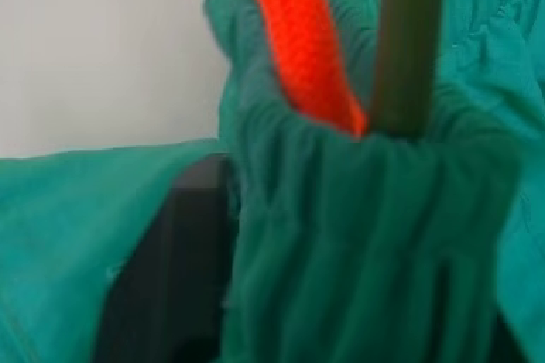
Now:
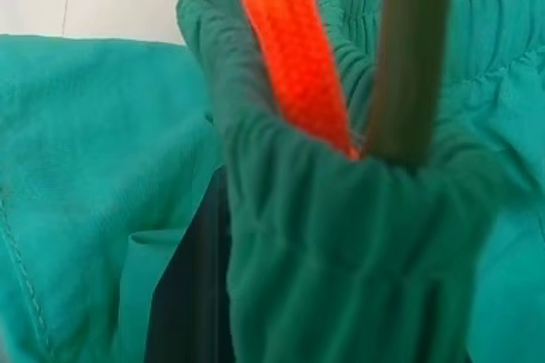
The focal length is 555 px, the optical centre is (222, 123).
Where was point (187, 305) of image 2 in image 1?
on the gripper
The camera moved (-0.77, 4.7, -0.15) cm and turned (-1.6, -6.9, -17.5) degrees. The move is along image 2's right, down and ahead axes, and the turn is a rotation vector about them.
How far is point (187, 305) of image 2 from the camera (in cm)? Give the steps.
Same point in image 1: it moves with the camera, so can't triangulate
Depth ~ 6.6 cm
